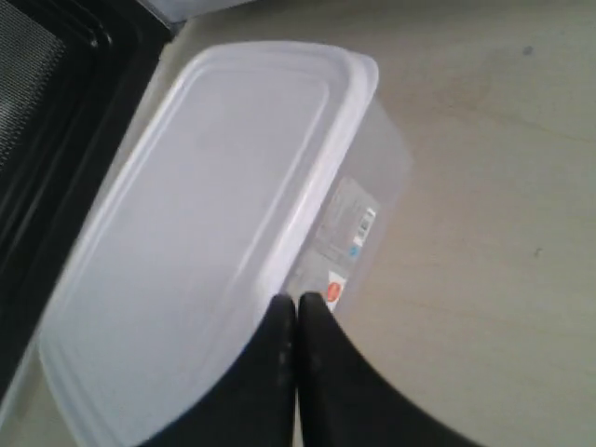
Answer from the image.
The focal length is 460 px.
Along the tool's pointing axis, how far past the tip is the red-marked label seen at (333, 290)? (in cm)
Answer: 6.6 centimeters or so.
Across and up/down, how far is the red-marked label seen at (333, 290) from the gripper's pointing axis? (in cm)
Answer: It's 1.7 centimeters right and 2.9 centimeters down.
